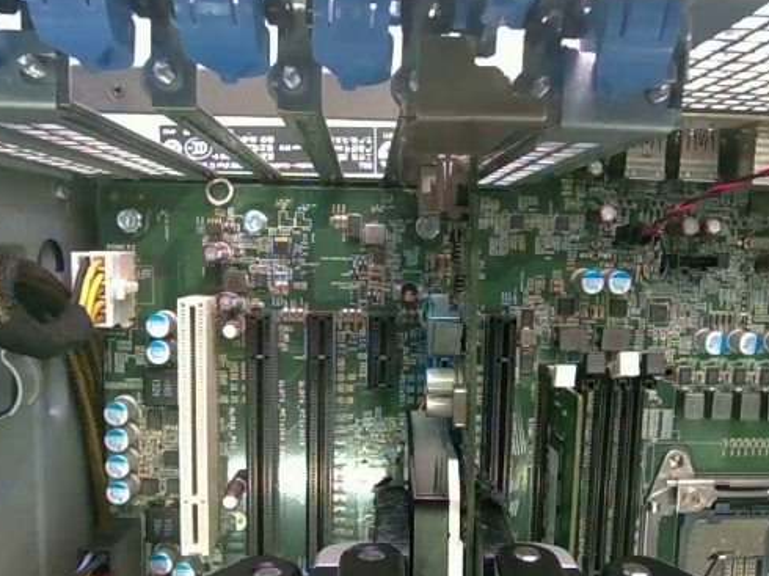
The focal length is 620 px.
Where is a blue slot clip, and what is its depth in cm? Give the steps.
Pixel: (350, 22)
Edges: (313, 35), (391, 35)
Apparent size = 391 − 313 = 78 px
Actual size ≈ 1.1 cm
Depth = focal length × actual size / apparent size = 620 × 1.1 / 78 = 8.7 cm
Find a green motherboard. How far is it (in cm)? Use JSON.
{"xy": [357, 415], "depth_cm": 21.6}
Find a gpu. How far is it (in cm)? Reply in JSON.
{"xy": [433, 476], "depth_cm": 14.2}
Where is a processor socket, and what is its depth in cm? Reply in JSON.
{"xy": [743, 531], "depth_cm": 22.7}
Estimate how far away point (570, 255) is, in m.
0.215
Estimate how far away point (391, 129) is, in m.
0.117
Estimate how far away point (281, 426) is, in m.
0.215
